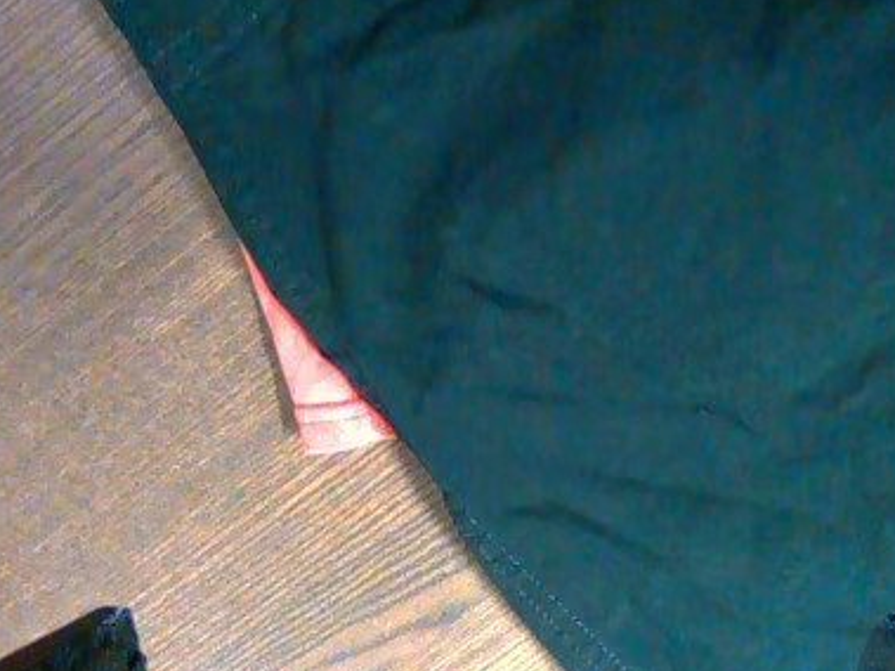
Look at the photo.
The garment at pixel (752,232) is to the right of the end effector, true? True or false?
True.

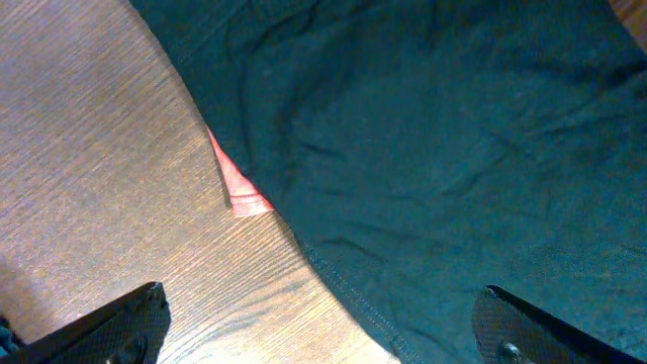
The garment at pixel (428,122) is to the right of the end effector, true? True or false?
True.

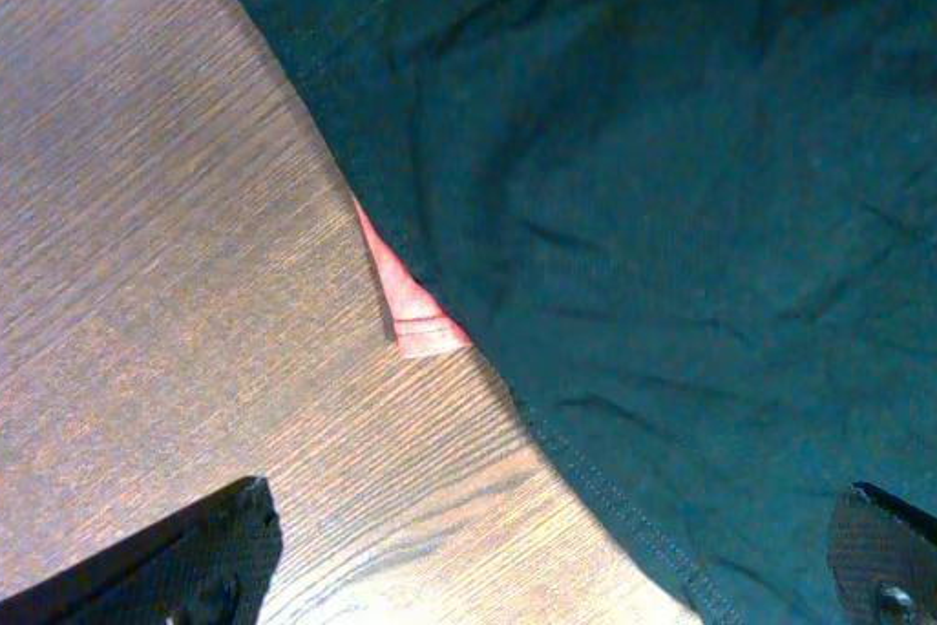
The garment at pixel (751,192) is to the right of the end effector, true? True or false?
True.

